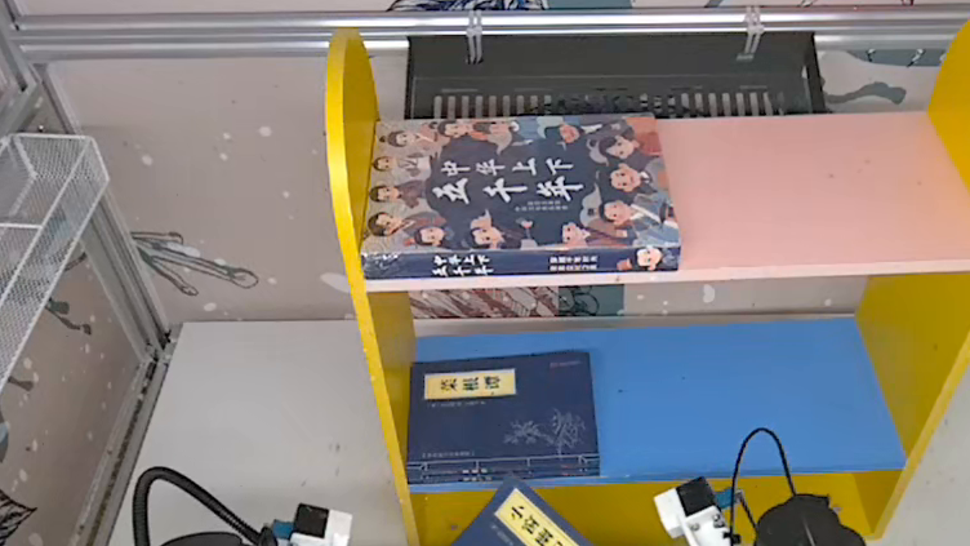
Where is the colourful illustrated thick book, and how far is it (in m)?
(453, 195), 0.723 m
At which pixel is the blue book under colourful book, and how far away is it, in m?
(488, 418), 0.928 m
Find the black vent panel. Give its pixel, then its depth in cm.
(512, 76), 95.5 cm
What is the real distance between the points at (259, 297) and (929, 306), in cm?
83.0
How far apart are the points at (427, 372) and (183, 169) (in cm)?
40.1
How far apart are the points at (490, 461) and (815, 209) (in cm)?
37.0
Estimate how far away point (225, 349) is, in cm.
123.8
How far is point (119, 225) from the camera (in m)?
1.14
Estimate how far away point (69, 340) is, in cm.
110.2
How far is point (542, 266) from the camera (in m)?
0.69
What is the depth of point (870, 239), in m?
0.72
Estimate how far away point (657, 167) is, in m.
0.75
